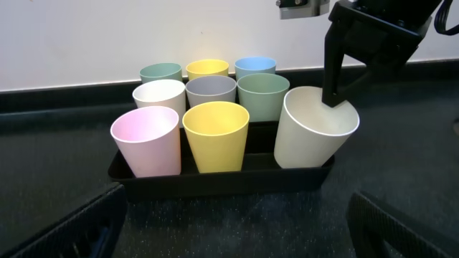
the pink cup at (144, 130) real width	6.5 centimetres
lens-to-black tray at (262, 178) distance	25.5 centimetres
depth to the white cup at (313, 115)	26.8 centimetres
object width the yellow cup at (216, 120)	6.2 centimetres
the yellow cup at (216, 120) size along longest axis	8.7 centimetres
